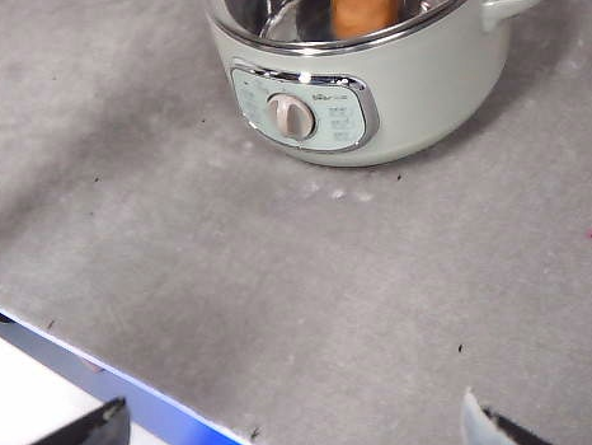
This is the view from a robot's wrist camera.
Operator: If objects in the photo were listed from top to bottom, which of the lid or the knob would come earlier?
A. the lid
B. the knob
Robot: A.
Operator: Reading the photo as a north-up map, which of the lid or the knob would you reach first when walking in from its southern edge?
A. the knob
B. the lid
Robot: A.
